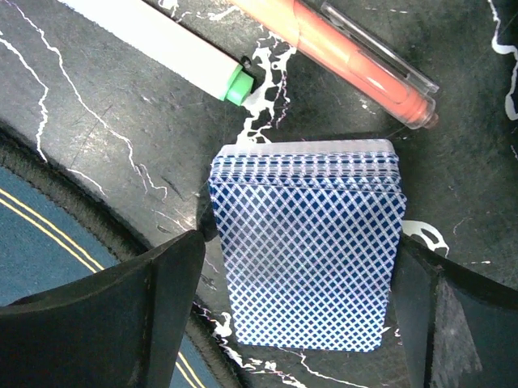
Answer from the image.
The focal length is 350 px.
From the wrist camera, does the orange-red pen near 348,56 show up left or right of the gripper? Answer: right
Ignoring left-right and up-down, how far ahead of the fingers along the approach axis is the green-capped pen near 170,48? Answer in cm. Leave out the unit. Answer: 2.1
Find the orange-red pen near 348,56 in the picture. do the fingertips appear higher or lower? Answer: lower
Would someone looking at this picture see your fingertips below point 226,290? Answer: no
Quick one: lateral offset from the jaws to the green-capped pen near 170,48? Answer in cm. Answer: 3.5 left
